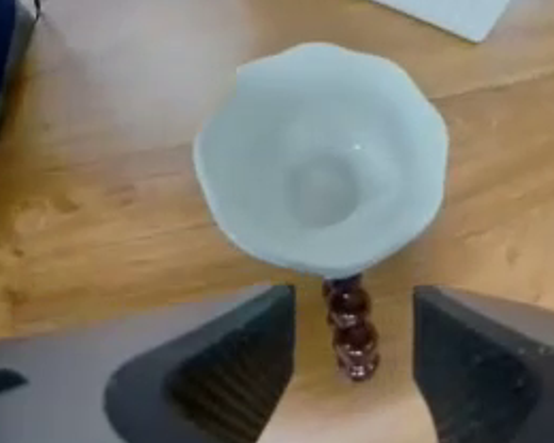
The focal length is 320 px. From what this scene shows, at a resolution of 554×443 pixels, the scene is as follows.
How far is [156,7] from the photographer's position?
282mm

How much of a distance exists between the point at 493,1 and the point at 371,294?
0.259 meters

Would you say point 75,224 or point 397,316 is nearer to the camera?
point 397,316

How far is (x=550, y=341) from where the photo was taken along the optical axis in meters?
0.058

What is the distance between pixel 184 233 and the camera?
21.8 cm

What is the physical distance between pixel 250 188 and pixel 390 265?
0.365 feet

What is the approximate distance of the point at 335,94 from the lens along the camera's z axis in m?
0.128

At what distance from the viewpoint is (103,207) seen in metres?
0.227

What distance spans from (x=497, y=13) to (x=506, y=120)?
0.099 metres

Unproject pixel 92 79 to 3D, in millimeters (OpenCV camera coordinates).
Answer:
(-172, -116, 261)

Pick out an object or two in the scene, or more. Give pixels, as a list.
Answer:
- white cup (322, 160)

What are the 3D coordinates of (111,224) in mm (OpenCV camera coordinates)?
(-114, 6, 224)

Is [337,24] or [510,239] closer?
[510,239]

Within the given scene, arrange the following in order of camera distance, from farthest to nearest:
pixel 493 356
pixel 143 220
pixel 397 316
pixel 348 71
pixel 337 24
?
pixel 337 24
pixel 143 220
pixel 397 316
pixel 348 71
pixel 493 356

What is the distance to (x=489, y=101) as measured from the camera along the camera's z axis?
0.730 feet

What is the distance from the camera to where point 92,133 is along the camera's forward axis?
9.67 inches

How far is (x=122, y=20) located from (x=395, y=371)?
381 millimetres

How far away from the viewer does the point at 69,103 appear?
25.7 cm
